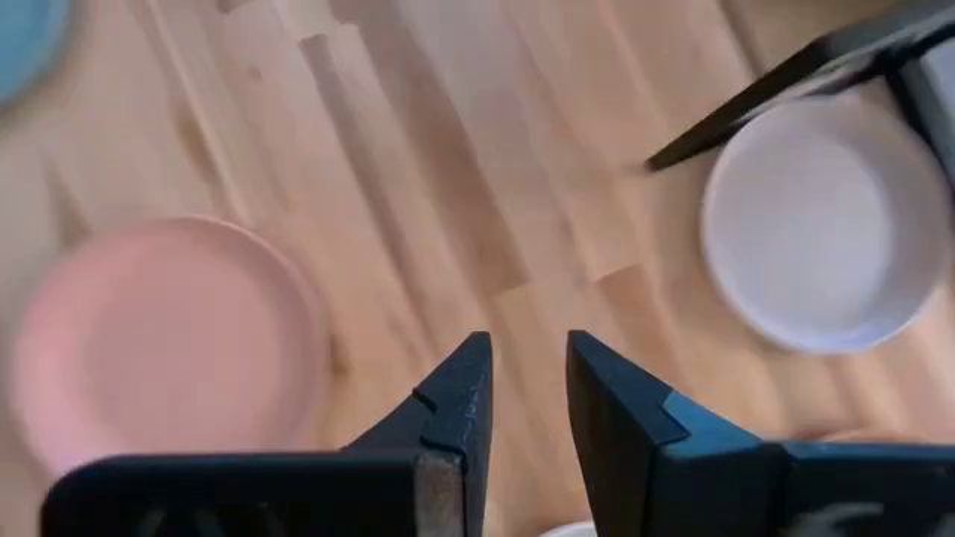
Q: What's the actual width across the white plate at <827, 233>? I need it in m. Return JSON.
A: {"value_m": 0.186}
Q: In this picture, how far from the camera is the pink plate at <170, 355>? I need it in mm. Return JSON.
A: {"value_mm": 338}
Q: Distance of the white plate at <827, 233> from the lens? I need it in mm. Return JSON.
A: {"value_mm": 370}
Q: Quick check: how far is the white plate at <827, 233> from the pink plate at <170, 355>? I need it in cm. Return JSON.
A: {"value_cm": 49.3}
